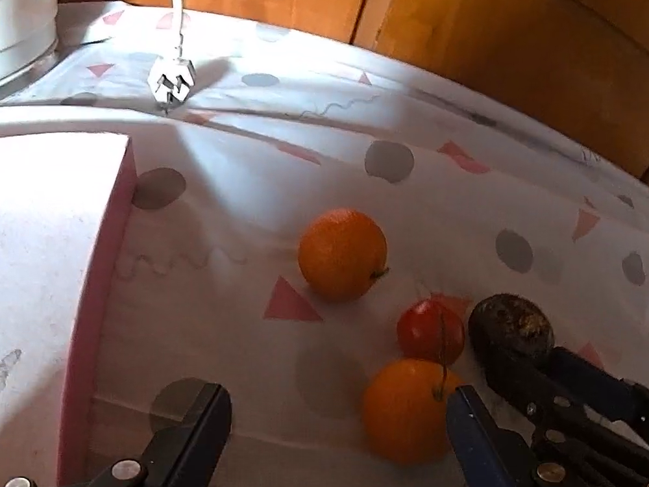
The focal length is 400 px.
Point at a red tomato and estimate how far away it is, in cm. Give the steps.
Pixel: (429, 328)
Endpoints: (397, 323), (464, 337)
Span in pixels = sqrt((464 - 397)^2 + (337 - 323)^2) = 68 px
Actual span ≈ 3.0 cm
Distance = focal length * actual span / span in pixels = 400 * 3.0 / 68 = 17.6 cm
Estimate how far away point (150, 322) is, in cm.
14.5
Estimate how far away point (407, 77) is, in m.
0.330
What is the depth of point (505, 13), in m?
0.283
